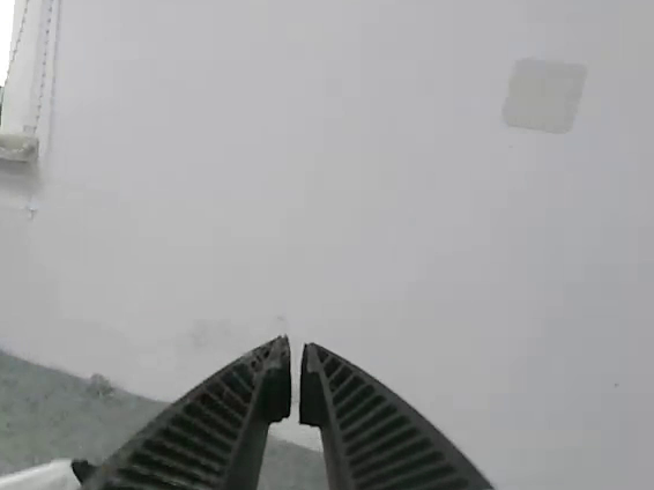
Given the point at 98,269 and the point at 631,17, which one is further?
the point at 98,269

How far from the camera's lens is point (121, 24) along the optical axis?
607 mm

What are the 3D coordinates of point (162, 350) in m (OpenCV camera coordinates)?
(-0.196, 0.126, 0.625)

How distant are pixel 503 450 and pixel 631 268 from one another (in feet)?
0.68

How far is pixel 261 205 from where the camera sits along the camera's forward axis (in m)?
0.56

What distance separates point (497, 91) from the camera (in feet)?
1.58

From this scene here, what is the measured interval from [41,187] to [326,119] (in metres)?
0.39

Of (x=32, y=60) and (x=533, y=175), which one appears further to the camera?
(x=32, y=60)

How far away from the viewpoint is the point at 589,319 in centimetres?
46.1

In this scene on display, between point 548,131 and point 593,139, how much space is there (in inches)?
1.49

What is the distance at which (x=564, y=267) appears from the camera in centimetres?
46.8

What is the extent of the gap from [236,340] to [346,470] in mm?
517

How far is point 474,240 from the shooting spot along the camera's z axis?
1.623 ft

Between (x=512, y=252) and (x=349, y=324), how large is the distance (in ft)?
0.58

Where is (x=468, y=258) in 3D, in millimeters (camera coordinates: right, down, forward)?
(135, 13, 496)

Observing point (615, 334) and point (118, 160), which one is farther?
point (118, 160)

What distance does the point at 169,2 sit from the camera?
1.909 ft

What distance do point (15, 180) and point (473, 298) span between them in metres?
0.59

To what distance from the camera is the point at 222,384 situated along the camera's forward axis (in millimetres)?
110

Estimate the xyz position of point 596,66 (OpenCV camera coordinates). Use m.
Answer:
(0.235, -0.155, 0.452)

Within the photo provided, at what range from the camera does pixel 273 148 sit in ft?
1.81
